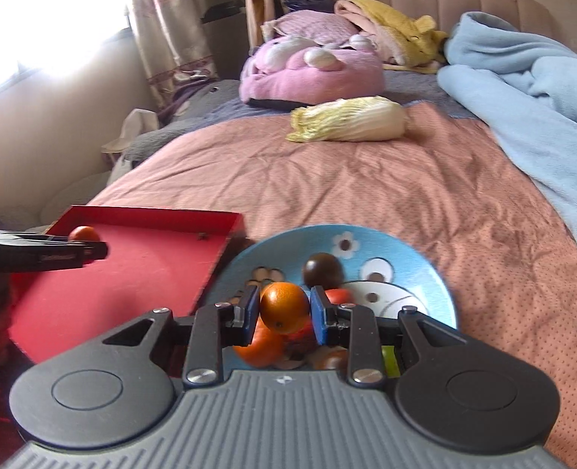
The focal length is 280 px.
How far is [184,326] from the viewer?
0.087m

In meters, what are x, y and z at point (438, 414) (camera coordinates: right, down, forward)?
(0.029, 0.036, 0.041)

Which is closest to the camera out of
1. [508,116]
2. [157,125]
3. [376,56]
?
[508,116]

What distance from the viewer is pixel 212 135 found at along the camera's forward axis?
0.547m

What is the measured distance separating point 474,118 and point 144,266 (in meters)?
0.688

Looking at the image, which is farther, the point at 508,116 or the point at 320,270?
the point at 508,116

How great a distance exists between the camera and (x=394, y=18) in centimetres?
83.1

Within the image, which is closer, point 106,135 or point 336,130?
point 336,130

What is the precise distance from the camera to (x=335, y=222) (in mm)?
315

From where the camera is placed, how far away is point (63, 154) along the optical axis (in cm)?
97.5

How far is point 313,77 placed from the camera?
1.689 feet

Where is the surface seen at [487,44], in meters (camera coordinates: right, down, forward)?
(0.510, -0.478, 0.448)

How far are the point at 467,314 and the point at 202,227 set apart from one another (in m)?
0.293

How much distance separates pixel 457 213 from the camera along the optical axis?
0.284m

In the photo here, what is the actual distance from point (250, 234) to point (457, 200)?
253mm

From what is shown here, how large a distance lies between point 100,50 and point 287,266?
1.564 m

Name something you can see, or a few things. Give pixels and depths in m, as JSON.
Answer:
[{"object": "blue bowl", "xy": [410, 262], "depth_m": 0.237}, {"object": "red tray", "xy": [136, 262], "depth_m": 0.302}, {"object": "cabbage", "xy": [348, 119], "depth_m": 0.431}, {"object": "dark plum", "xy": [322, 269], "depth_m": 0.233}]

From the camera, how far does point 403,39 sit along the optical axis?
856mm
